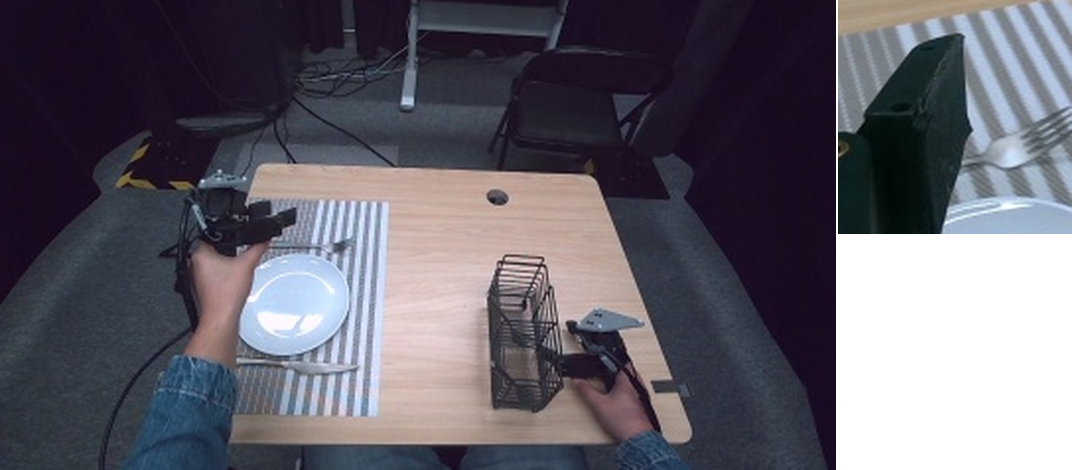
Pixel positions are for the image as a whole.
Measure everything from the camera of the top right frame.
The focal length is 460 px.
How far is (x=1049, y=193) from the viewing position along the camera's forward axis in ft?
0.96

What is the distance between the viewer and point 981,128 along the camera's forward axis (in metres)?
0.32

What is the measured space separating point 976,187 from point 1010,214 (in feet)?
0.11

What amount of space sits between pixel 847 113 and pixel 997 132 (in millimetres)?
100

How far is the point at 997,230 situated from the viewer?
268mm

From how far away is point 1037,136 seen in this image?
313 mm

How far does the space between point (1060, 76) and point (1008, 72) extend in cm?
4.1

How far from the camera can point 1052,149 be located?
1.012ft

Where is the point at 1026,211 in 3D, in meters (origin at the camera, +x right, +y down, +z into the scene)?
(0.043, 0.056, 0.266)

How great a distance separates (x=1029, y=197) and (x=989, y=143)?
5.5cm

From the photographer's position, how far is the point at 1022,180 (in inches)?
11.64

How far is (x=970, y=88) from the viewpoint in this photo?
1.095 feet

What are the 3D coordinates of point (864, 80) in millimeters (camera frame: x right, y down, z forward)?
(-61, -26, 334)

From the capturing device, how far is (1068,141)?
31.2 cm

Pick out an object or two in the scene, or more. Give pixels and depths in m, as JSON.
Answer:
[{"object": "fork", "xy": [1026, 145], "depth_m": 0.309}]
